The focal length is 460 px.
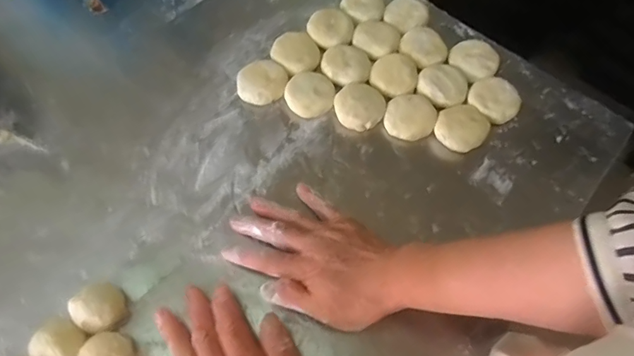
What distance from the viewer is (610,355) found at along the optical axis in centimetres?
23.3

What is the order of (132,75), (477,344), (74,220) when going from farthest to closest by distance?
(132,75)
(74,220)
(477,344)

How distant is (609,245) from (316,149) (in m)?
0.298

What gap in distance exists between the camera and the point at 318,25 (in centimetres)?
57.0

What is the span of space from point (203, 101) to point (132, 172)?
11.4 cm

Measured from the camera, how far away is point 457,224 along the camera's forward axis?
0.488m

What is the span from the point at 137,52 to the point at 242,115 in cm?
15.8

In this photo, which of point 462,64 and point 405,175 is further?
point 462,64

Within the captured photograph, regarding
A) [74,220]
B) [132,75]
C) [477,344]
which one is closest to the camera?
[477,344]

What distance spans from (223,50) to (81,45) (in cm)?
17.7

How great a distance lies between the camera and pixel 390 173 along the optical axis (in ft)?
1.649

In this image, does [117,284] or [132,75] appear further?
[132,75]

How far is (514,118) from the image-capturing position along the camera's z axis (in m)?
0.541

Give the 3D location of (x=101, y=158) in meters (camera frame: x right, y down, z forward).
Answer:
(-0.236, -0.022, 0.511)

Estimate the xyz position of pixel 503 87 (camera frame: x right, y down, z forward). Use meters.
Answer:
(0.216, -0.105, 0.537)

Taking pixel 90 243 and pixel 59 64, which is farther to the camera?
pixel 59 64

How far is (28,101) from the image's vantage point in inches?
21.25

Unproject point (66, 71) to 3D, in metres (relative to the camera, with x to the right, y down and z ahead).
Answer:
(-0.301, -0.129, 0.558)

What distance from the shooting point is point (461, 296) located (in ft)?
1.186

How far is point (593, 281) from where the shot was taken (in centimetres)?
30.7

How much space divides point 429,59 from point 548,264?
0.977 feet

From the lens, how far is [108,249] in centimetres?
47.0

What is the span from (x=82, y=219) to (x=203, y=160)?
0.137 m
